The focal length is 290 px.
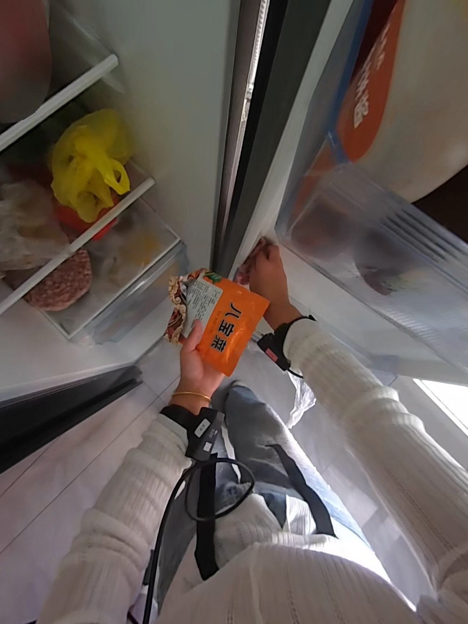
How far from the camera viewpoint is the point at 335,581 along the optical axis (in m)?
0.226

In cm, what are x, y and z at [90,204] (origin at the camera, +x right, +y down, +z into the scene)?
(-27.6, -20.7, 55.0)

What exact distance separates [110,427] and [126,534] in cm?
101.9

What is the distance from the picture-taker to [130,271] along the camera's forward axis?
0.884 m

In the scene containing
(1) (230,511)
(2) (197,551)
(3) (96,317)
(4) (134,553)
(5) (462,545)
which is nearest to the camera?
(5) (462,545)

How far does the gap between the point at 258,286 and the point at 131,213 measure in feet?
1.760

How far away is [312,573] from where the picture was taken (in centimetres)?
23.7

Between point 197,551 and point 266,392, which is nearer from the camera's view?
point 197,551

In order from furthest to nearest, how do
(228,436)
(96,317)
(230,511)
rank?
(228,436), (96,317), (230,511)

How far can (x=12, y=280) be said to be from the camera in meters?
0.725

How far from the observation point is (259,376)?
138.4cm

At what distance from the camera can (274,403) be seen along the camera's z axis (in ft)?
4.421

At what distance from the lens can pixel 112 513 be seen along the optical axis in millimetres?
329

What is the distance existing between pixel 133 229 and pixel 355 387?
2.487ft

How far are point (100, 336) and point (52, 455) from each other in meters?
0.616

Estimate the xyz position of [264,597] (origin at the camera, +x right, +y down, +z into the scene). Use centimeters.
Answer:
(2.5, 23.5, 23.5)

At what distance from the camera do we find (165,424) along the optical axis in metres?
0.412

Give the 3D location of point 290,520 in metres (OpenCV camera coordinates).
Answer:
(0.076, 0.280, 0.384)

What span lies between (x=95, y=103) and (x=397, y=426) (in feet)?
2.365

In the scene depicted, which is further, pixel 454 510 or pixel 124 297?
pixel 124 297

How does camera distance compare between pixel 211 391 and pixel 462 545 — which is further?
pixel 211 391

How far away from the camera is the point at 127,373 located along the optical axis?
1245 mm

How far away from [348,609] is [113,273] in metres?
0.841
